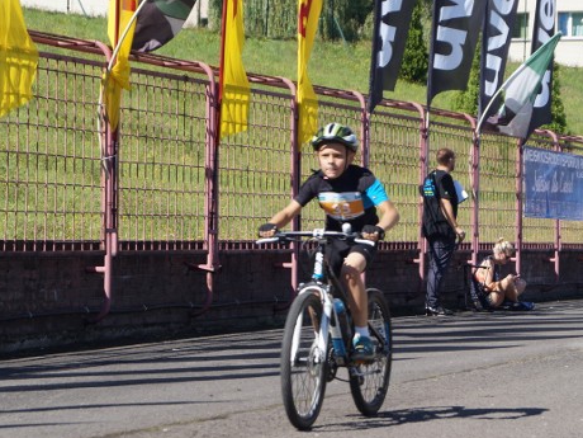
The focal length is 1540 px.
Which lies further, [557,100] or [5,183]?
[557,100]

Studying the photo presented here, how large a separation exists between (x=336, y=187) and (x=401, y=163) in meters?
10.7

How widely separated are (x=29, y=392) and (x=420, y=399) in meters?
2.50

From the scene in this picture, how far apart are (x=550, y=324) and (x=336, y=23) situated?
4275 centimetres

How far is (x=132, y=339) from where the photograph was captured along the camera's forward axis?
1423 cm

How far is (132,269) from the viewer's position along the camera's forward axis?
561 inches

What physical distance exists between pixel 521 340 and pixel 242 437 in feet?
22.6

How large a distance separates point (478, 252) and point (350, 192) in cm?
1239

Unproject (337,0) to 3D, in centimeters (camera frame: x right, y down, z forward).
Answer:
(177, -832, 5890)

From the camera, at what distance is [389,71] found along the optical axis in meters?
18.4

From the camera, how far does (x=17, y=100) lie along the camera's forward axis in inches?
502

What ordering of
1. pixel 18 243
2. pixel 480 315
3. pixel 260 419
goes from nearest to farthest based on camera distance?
pixel 260 419
pixel 18 243
pixel 480 315

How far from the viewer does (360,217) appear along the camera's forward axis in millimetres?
8789

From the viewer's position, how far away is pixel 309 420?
814cm

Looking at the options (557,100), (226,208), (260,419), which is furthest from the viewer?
(557,100)

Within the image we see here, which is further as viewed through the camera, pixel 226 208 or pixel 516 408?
pixel 226 208

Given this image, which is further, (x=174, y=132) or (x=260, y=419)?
(x=174, y=132)

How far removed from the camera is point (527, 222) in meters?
22.4

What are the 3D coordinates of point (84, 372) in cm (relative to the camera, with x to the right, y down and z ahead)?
(-151, 112, 1124)

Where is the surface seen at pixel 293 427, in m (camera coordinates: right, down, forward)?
(0.01, 1.11, 8.20)

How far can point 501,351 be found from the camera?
43.1 feet

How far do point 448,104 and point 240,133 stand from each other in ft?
116

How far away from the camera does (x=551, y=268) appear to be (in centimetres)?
2339
